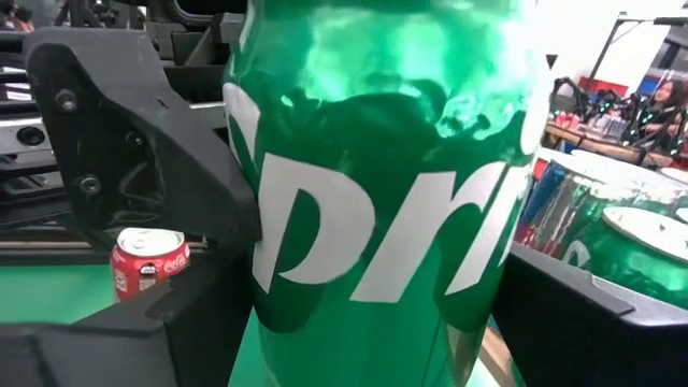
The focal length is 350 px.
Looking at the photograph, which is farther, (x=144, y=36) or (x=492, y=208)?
(x=144, y=36)

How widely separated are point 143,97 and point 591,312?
0.111 meters

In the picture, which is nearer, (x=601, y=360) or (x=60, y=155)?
(x=601, y=360)

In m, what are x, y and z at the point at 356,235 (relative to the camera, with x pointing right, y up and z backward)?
(0.003, -0.008, -0.065)

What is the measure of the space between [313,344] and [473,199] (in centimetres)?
4.6

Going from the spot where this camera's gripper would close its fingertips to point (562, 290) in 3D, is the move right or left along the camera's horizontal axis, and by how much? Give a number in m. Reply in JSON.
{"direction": "right", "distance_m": 0.034}

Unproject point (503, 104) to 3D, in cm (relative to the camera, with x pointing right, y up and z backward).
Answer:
(2.8, 1.5, -6.0)

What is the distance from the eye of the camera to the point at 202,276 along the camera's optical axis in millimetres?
75

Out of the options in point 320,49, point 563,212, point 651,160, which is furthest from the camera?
point 651,160

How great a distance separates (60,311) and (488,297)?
18.23 inches

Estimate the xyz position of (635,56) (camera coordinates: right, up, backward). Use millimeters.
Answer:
(2791, 1272, -3278)

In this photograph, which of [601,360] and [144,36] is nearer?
[601,360]

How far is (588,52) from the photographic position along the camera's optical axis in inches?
138.76

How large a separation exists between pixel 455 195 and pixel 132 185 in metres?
0.093

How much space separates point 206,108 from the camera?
0.132 m

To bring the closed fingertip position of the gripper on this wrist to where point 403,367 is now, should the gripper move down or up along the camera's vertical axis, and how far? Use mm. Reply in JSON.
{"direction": "down", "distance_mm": 21}

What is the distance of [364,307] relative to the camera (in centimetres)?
7.0

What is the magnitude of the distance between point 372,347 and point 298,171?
41mm

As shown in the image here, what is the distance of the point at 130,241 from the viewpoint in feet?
1.034

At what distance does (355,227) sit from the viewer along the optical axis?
0.064 m

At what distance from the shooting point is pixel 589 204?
8.26 inches

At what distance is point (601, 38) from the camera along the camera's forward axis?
3416 millimetres

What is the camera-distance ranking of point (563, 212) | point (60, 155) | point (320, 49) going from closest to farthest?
point (320, 49) → point (60, 155) → point (563, 212)

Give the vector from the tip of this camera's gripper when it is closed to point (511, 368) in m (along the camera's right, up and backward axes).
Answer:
(0.103, -0.101, -0.124)

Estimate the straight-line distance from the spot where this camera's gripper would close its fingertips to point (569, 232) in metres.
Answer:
0.158

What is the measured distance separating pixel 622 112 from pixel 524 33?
3.952 metres

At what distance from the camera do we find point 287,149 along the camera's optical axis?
0.061 meters
